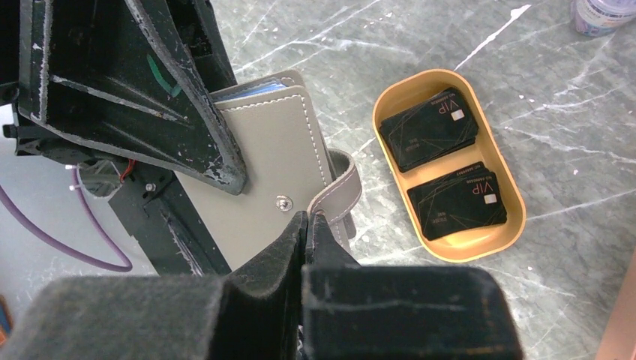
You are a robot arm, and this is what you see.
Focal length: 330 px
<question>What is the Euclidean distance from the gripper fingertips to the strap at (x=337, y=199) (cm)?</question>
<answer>1.5</answer>
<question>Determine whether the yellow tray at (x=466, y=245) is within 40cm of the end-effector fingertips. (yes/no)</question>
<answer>Yes.</answer>
